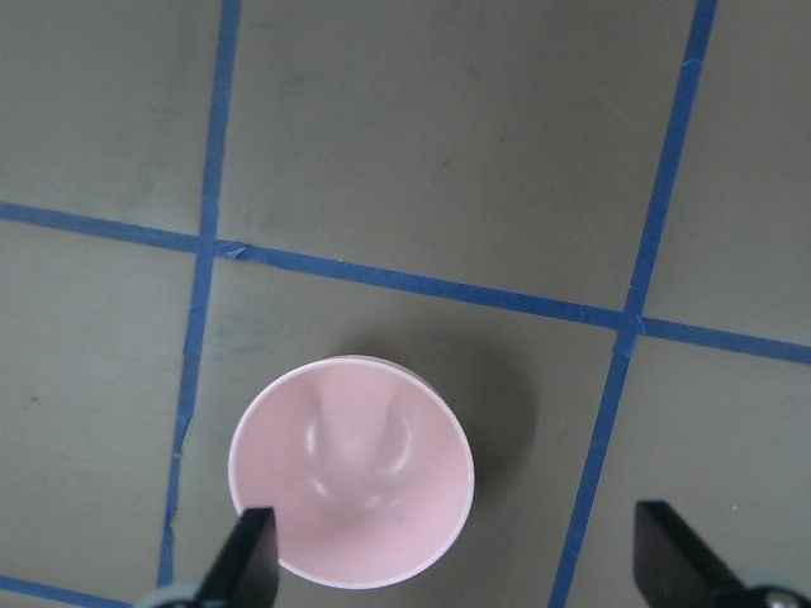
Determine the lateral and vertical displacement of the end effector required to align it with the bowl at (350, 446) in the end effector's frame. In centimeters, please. left 4.7 cm, then down 4.1 cm
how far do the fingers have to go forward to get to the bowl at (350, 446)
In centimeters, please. about 17.3 cm
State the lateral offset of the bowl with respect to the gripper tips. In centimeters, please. left 4.7 cm
